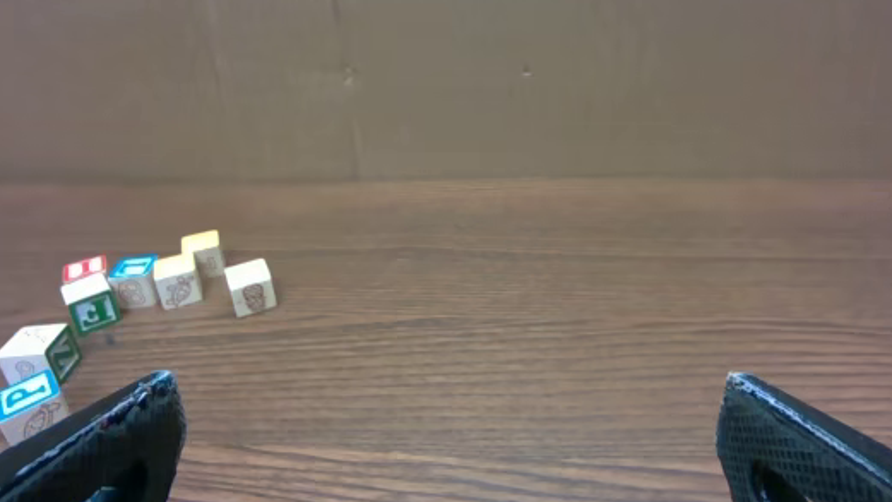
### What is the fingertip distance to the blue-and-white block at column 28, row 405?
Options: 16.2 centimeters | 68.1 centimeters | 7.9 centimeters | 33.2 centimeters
33.2 centimeters

